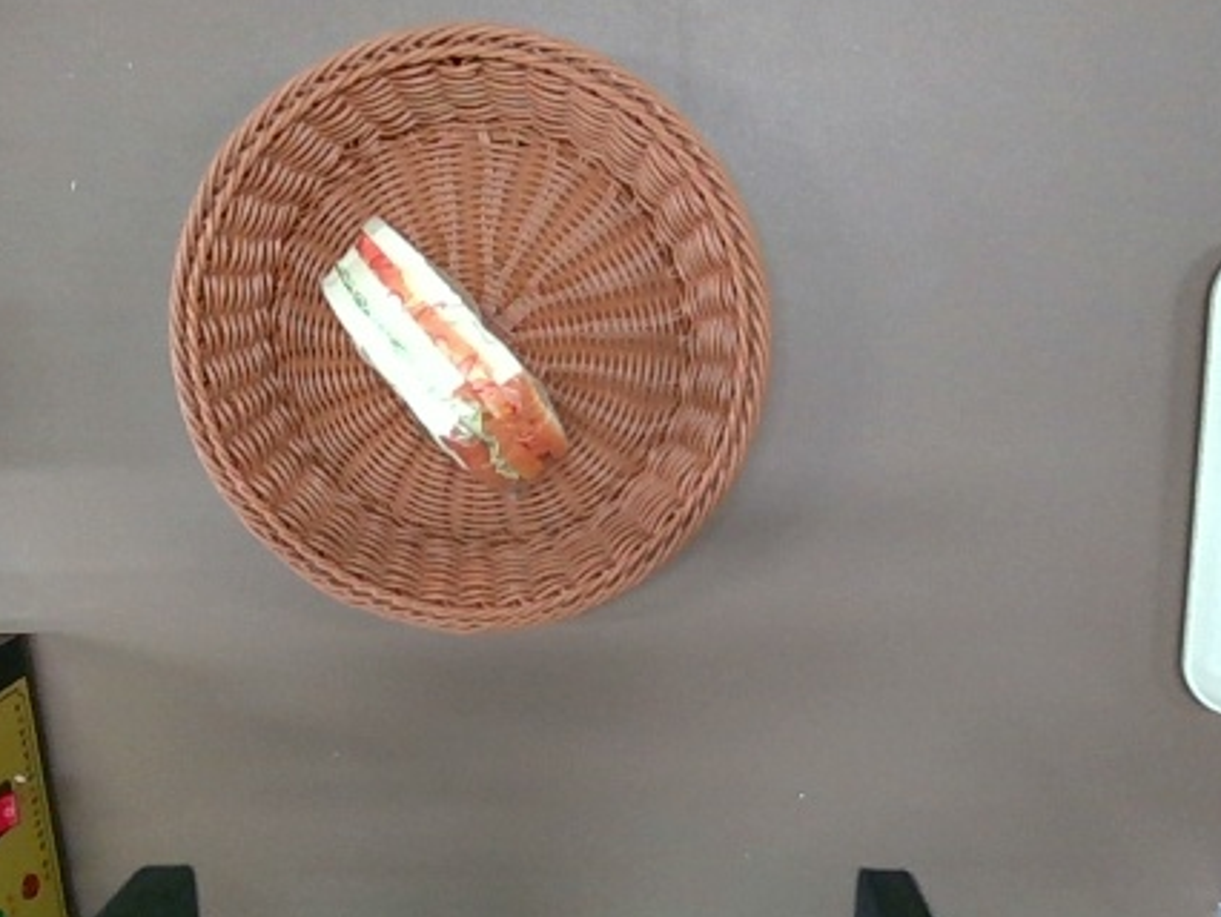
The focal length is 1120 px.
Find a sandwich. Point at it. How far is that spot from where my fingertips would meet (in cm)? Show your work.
Where the fingertips would meet: pixel (535, 886), depth ≈ 16.3 cm
Sandwich: pixel (445, 353), depth ≈ 49.0 cm
Ahead = object depth - fingertip depth = 49.0 - 16.3 = 32.7 cm
Right of the fingertips ≈ -6.4 cm
Down from the fingertips ≈ -13.0 cm
Straight-line distance = √(ahead² + right² + down²) = √(32.7² + (-6.4)² + (-13.0)²) = 35.8 cm
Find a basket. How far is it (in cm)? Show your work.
Pixel: (265, 485)
Edges: (470, 27), (470, 631)
Apparent span = 631 - 27 = 604 px
True span ≈ 29.1 cm
Distance from the camera = focal length × true span / apparent span = 1120 × 29.1 / 604 = 54.0 cm
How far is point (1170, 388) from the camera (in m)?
0.59
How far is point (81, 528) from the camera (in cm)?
62.8
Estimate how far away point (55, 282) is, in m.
0.59
